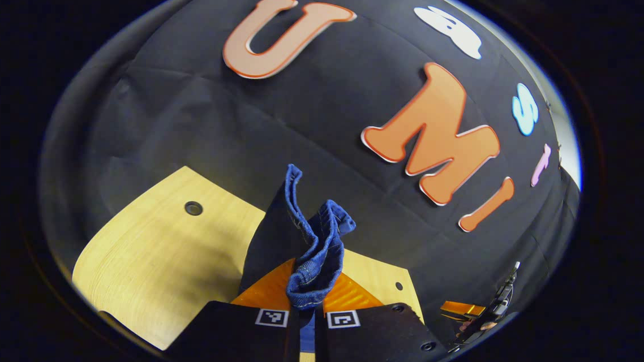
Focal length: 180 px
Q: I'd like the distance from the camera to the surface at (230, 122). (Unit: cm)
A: 41.1 centimetres.
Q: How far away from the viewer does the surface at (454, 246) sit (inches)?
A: 25.2 inches.
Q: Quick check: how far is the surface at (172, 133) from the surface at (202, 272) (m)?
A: 0.495 metres.
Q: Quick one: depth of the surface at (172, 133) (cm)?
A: 42.9 centimetres.
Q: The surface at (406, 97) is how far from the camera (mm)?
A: 314 millimetres.
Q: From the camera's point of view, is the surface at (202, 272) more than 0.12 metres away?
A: Yes.
